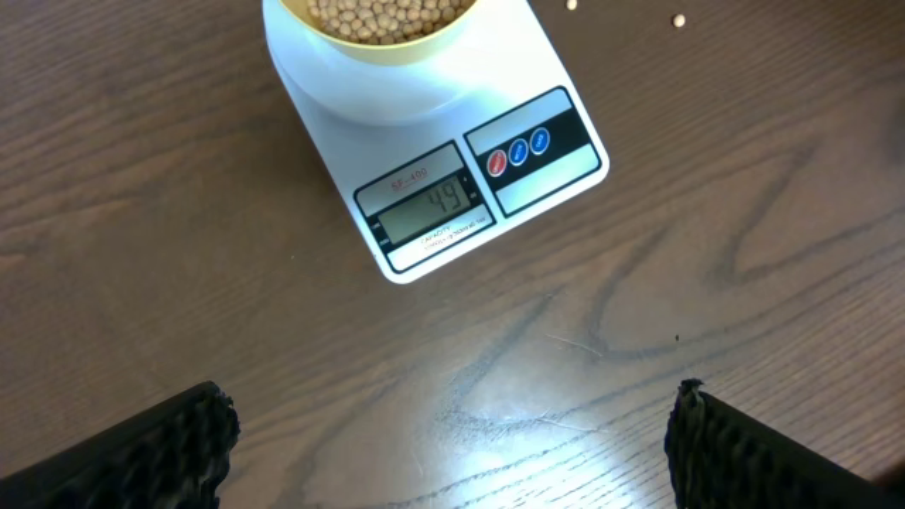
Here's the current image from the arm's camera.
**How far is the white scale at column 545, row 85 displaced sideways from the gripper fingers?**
Roughly 5.2 cm to the right.

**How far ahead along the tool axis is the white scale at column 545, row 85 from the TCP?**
Roughly 21.7 cm ahead of the tips.

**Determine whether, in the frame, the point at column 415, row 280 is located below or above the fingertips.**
In the frame, the point at column 415, row 280 is above the fingertips.

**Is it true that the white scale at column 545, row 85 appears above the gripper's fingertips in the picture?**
Yes.

